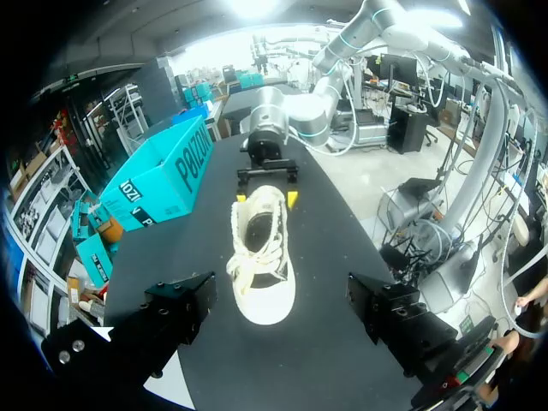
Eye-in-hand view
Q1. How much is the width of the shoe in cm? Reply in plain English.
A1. Best guess: 8.3 centimeters.

